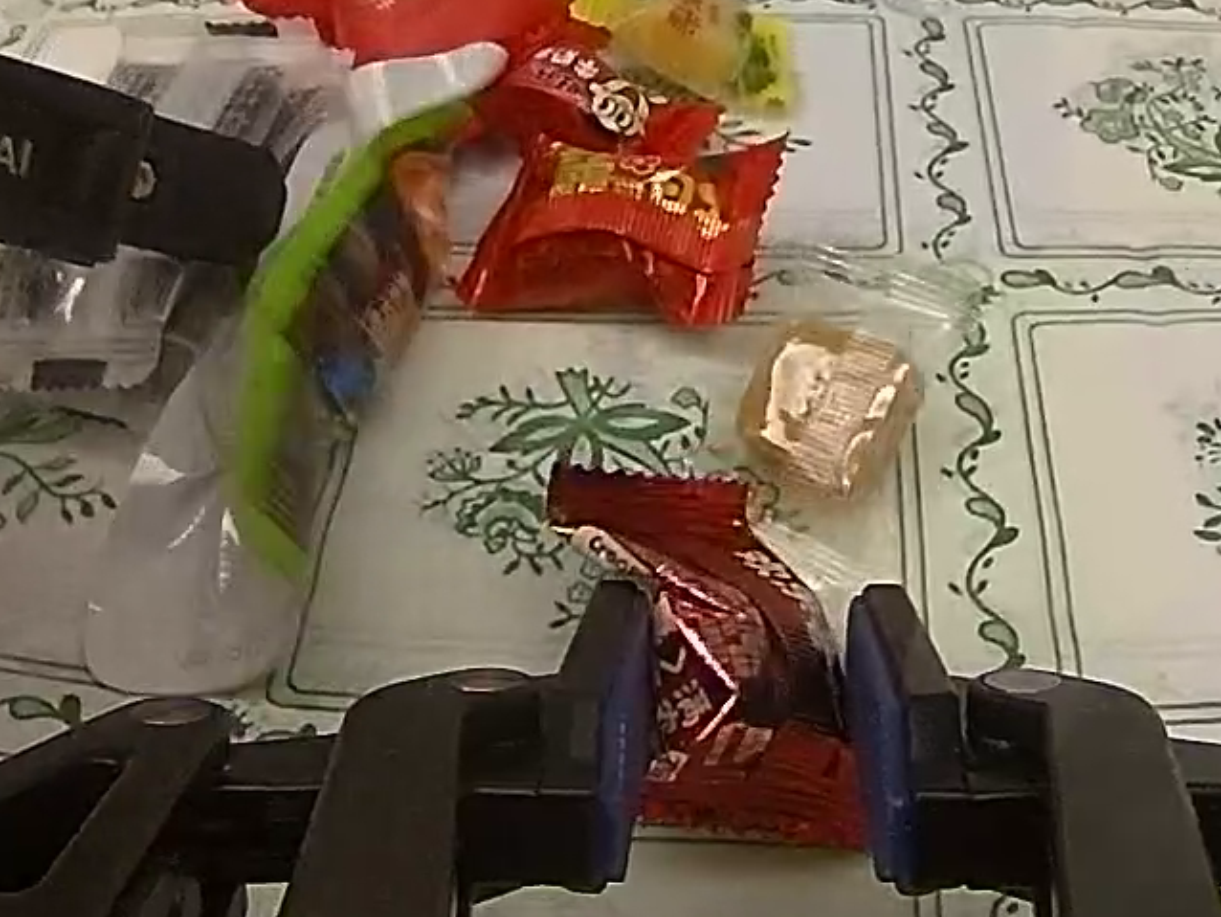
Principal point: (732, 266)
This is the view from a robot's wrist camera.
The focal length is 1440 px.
Please provide the camera-relative position of the green-edged packet as an (x, y, z) triple in inches, using the convention x right, y down, z forward.
(-2.3, 0.2, 7.7)
Determine the 3D coordinates of the dark red wrapped candy in the camera frame, defined as x right, y down, z forward, and express them in inches.
(-0.1, 1.4, 5.4)
What is the position of the lone tan toffee expressed in the camera frame? Axes: x right, y down, z forward. Answer in inches.
(0.4, 0.7, 8.0)
